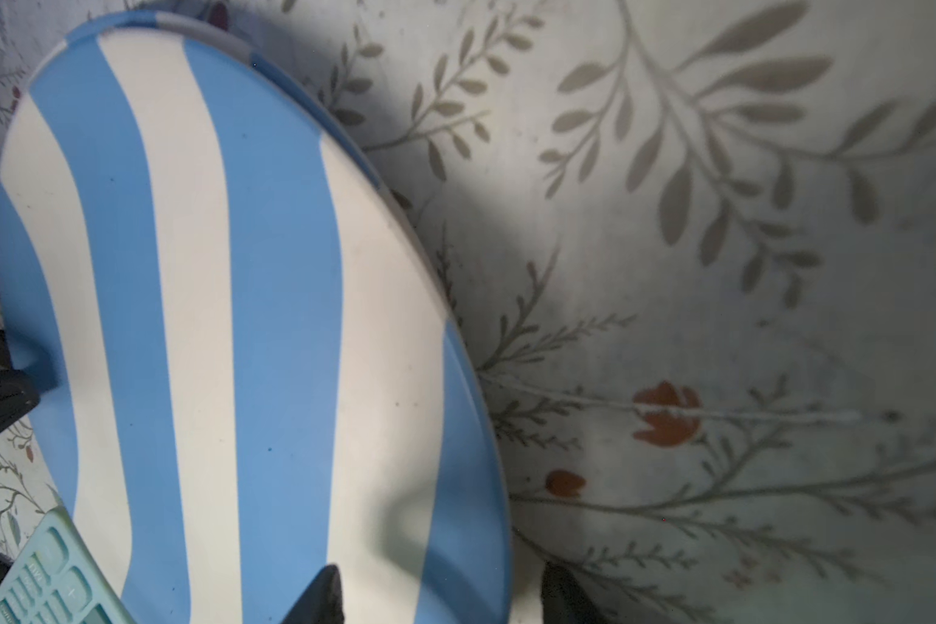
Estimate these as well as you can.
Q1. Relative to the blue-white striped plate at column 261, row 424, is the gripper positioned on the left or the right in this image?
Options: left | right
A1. right

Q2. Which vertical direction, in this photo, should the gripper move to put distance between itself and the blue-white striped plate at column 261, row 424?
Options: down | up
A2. down

